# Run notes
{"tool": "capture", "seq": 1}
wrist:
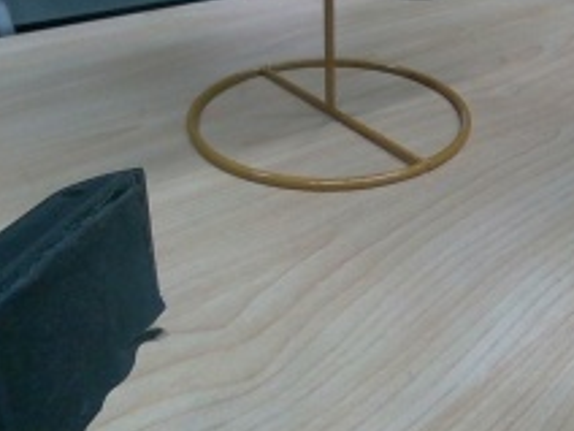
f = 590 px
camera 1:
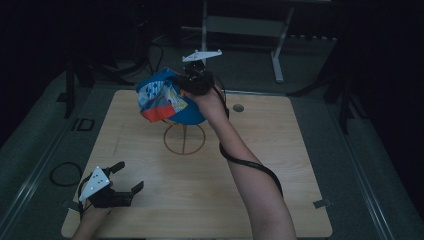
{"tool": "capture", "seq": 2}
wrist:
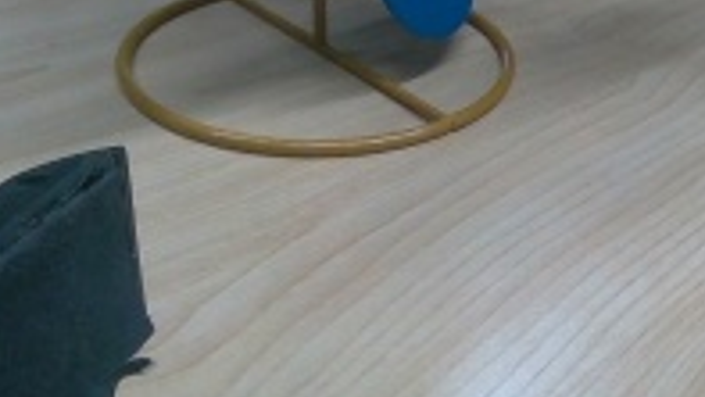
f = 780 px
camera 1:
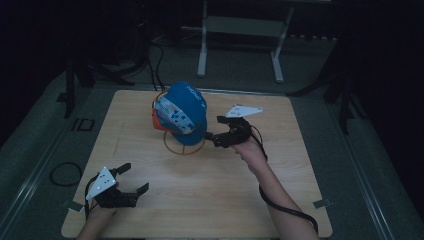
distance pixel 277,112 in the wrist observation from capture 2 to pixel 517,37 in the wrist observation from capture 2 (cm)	12.5
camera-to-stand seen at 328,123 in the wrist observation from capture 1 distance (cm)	33.3
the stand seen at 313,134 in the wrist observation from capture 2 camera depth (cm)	27.5
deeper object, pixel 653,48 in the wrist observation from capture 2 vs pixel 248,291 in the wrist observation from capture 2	pixel 653,48 in the wrist observation from capture 2
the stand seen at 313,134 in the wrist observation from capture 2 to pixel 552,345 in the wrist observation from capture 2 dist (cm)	11.9
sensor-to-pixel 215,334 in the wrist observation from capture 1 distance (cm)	21.1
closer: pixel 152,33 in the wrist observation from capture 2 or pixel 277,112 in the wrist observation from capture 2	pixel 277,112 in the wrist observation from capture 2
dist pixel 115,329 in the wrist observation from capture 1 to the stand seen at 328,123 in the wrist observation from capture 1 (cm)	26.3
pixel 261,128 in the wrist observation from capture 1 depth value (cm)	33.2
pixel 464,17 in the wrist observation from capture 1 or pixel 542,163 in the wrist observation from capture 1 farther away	pixel 464,17 in the wrist observation from capture 1
